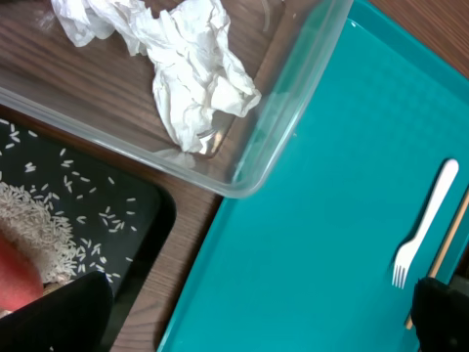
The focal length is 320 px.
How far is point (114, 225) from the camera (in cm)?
26.3
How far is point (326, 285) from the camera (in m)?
0.346
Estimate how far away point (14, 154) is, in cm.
23.3
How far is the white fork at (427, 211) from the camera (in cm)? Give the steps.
Real size: about 16.1 cm
Edge pixels: (393, 285), (452, 159)
Apparent size = sqrt((452 - 393)^2 + (285 - 159)^2) = 139 px
Depth = focal length * real size / apparent size = 320 * 16.1 / 139 = 37.1 cm
